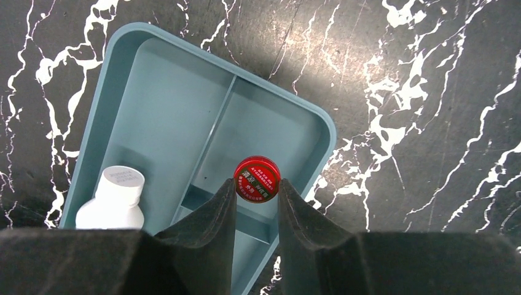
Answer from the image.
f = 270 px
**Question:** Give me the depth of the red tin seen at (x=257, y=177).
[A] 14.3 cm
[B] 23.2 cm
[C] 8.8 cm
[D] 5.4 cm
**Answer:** [A] 14.3 cm

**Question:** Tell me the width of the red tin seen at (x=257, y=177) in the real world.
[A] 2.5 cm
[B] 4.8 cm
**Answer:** [A] 2.5 cm

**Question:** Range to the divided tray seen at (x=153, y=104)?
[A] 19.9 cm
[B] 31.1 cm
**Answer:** [A] 19.9 cm

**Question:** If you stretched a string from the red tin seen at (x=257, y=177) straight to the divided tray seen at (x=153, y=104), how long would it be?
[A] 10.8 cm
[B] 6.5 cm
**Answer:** [A] 10.8 cm

